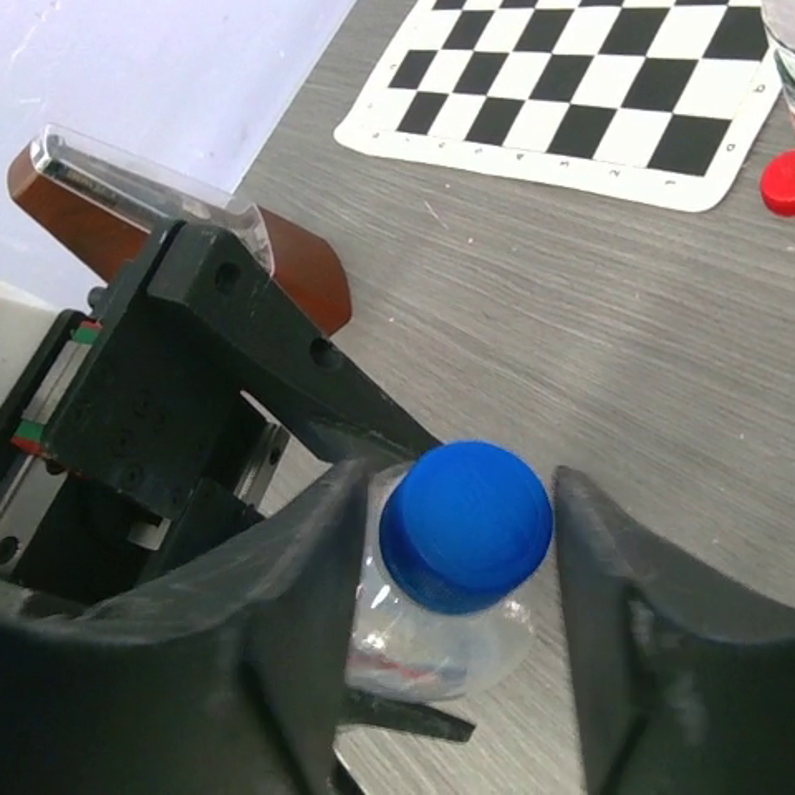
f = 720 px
**Question:** An arrow drawn on the photo from the red cap seen at 785,191 to the blue cap seen at 469,522 points which way horizontally, right or left?
**Answer:** Left

**Question:** Reading the photo left to right like a line of English text, do you come to the red cap seen at 785,191 before or after the photo's centre?
**Answer:** After

**Question:** Does a band rising from the image's bottom edge touch the blue cap seen at 469,522 before it touches the red cap seen at 785,191?
**Answer:** Yes

**Question:** If this image were a map with north pointing down, which of the blue cap seen at 469,522 or the red cap seen at 785,191 would lie further north?
**Answer:** The blue cap

**Question:** To get the blue cap seen at 469,522 sharp after focusing on the red cap seen at 785,191, would the focus have to move closer in?
**Answer:** Yes

**Question:** Suppose a cable pulls the blue cap seen at 469,522 and the red cap seen at 785,191 toward the lens at the same speed. Does the blue cap seen at 469,522 arrive first?
**Answer:** Yes

